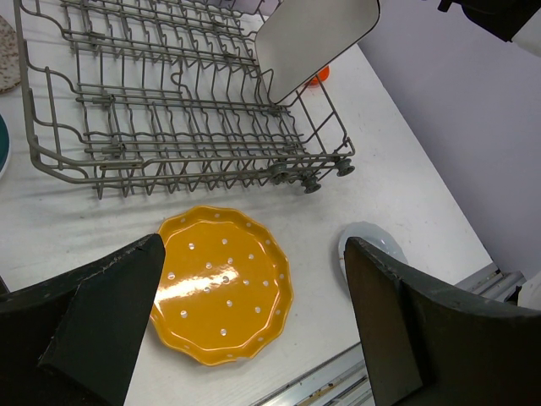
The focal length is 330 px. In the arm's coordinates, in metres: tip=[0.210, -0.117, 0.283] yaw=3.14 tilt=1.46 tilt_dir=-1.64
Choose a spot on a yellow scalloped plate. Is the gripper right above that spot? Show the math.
Yellow scalloped plate: at (224, 283)
Going straight down, the gripper lands at: (144, 340)
Error right in the image ≈ 0.083 m
Error up in the image ≈ 0.073 m
Image right, in the arm's axes = (cos(yaw), sin(yaw)) = (cos(3.14), sin(3.14)) = (-1.000, 0.002)
Image up, in the arm's axes = (-sin(yaw), cos(yaw)) = (-0.002, -1.000)
Move = error right * image right + error up * image up = 0.083 * (-1.000, 0.002) + 0.073 * (-0.002, -1.000) = (-0.083, -0.073) m
New position = tip + move = (0.210, -0.117) + (-0.083, -0.073) = (0.127, -0.190) m
Length of the move = sqrt((-0.083)^2 + (-0.073)^2) = 0.111 m
Lined up (within 0.02 m)? 0.111 >= 0.02, so no
